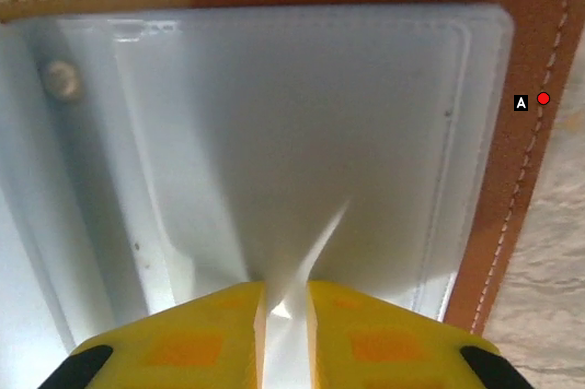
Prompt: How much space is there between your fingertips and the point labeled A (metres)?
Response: Around 0.064 m.

